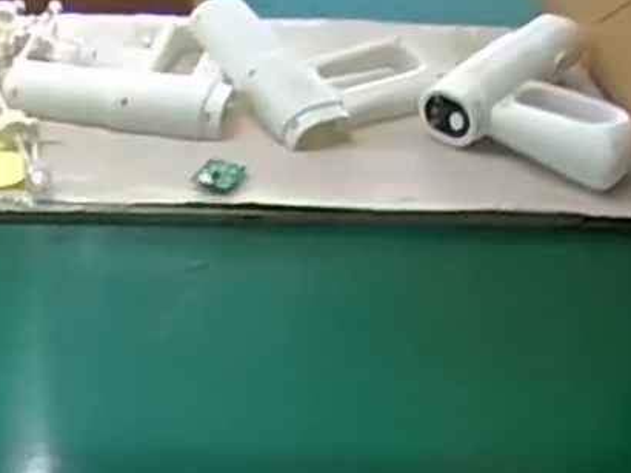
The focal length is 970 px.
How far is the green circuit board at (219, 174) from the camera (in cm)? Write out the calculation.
Edges: (193, 176), (246, 176)
Actual span ≈ 4.5 cm
Span in pixels = 246 - 193 = 53 px
Depth = focal length · actual span / span in pixels = 970 · 4.5 / 53 = 82.4 cm
